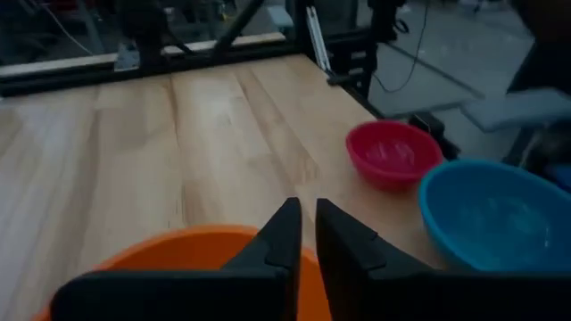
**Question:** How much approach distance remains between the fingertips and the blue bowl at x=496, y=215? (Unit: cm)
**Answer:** about 17.7 cm

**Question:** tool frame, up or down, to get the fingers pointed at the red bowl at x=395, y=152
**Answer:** down

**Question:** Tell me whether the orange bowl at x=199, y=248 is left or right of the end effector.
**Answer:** left

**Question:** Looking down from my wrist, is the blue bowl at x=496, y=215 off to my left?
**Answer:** no

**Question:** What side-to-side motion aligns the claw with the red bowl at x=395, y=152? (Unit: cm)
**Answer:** right 13.8 cm

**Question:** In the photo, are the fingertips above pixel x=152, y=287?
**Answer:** yes

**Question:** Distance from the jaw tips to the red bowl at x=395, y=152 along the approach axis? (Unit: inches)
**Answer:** about 11.1 in

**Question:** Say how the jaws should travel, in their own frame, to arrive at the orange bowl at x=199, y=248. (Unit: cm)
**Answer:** left 8.0 cm, down 8.4 cm, forward 9.2 cm

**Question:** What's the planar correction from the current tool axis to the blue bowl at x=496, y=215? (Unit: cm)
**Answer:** right 21.6 cm, down 10.4 cm

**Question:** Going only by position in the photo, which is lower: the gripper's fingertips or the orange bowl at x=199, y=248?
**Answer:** the orange bowl at x=199, y=248

